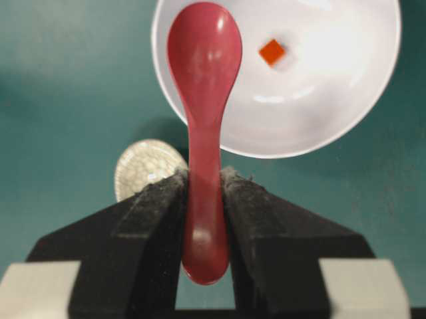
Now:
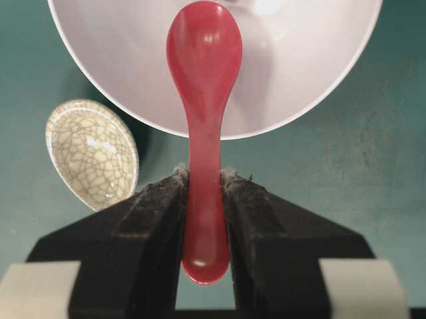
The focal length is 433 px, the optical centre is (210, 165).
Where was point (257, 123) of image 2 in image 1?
[299, 148]
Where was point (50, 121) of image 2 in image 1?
[122, 157]
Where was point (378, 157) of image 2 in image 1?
[400, 208]
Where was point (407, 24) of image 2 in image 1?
[416, 95]
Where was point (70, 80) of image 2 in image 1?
[142, 132]
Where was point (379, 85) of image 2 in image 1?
[396, 143]
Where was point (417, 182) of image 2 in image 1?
out of view
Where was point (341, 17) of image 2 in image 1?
[365, 72]
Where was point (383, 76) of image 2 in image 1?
[400, 136]
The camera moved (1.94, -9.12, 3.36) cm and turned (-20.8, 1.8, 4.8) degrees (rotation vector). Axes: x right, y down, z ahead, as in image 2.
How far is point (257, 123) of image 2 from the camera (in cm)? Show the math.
In image 1: (299, 148)
Lens distortion: small
Without the rotation = (299, 148) rotated by (20.8, -1.8, -4.8) degrees = (283, -26)
Shift in y = -26 - 123 = -149 px
Pixels from centre = -26 - 165 = -191 px
Depth = (focal length * move down - pixels from centre * move ahead) / shift = (433 * (-9.12) - (-191) * 3.36) / (-149) = (-3948.96 - (-641.76)) / (-149) = -3307.2 / (-149) = 22.2 cm
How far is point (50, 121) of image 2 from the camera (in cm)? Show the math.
In image 1: (122, 157)
Lens distortion: small
Without the rotation = (122, 157) rotated by (20.8, -1.8, -4.8) degrees = (93, 0)
Shift in y = 0 - 121 = -121 px
Pixels from centre = 0 - 165 = -165 px
Depth = (focal length * move down - pixels from centre * move ahead) / shift = (433 * (-9.12) - (-165) * 3.36) / (-121) = (-3948.96 - (-554.4)) / (-121) = -3394.56 / (-121) = 28.1 cm
